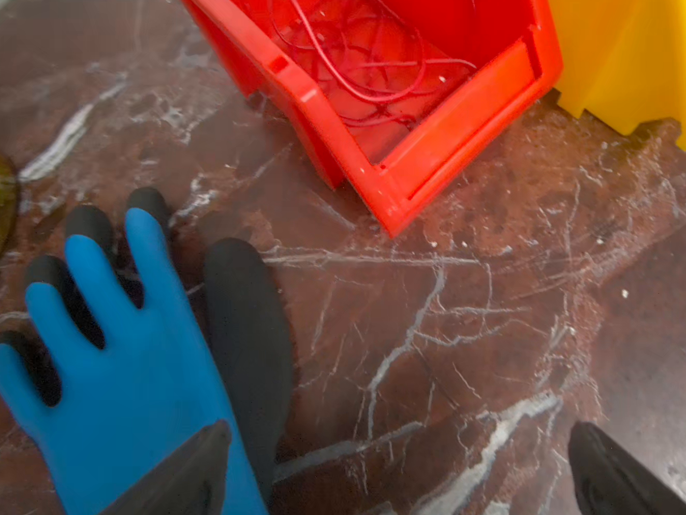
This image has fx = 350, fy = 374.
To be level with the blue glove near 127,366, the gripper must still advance 4.9 centimeters.
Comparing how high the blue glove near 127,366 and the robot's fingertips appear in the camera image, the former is higher.
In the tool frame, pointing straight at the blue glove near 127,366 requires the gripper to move down.
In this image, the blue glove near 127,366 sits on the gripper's left.
